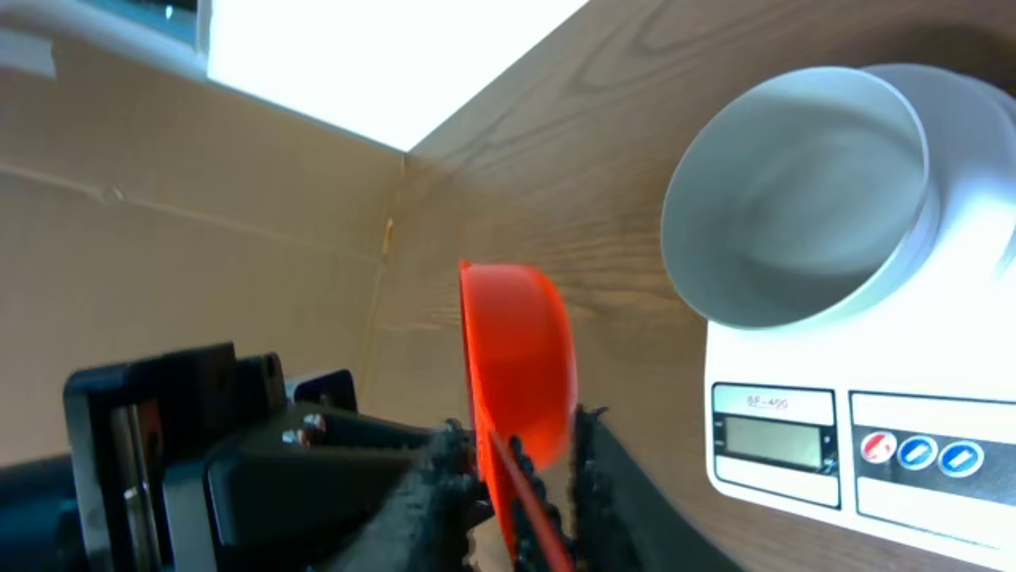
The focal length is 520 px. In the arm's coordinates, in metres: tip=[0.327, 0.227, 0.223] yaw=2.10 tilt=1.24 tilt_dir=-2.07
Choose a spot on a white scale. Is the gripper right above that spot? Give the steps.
White scale: at (862, 404)
Going straight down, the gripper lands at: (968, 530)
Gap right in the picture ~ -0.017 m
Gap up in the picture ~ 0.052 m
Picture right, in the arm's axes = (cos(yaw), sin(yaw)) = (cos(2.10), sin(2.10)) = (-0.505, 0.863)
Picture up, in the arm's axes = (-sin(yaw), cos(yaw)) = (-0.863, -0.505)
Move = gap right * picture right + gap up * picture up = -0.017 * (-0.505, 0.863) + 0.052 * (-0.863, -0.505) = (-0.036, -0.041) m
Target = tip + move = (0.327, 0.227) + (-0.036, -0.041) = (0.291, 0.186) m
Length of the move = sqrt((-0.036)**2 + (-0.041)**2) = 0.055 m
Lined up (within 0.02 m)? 0.055 >= 0.02, so no
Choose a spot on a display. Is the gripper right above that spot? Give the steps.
Display: at (770, 439)
Going straight down, the gripper lands at: (968, 530)
Gap right in the picture ~ -0.067 m
Gap up in the picture ~ 0.046 m
Picture right, in the arm's axes = (cos(yaw), sin(yaw)) = (cos(2.10), sin(2.10)) = (-0.505, 0.863)
Picture up, in the arm's axes = (-sin(yaw), cos(yaw)) = (-0.863, -0.505)
Move = gap right * picture right + gap up * picture up = -0.067 * (-0.505, 0.863) + 0.046 * (-0.863, -0.505) = (-0.006, -0.081) m
Target = tip + move = (0.327, 0.227) + (-0.006, -0.081) = (0.321, 0.146) m
Length of the move = sqrt((-0.006)**2 + (-0.081)**2) = 0.081 m
Lined up (within 0.02 m)? 0.081 >= 0.02, so no
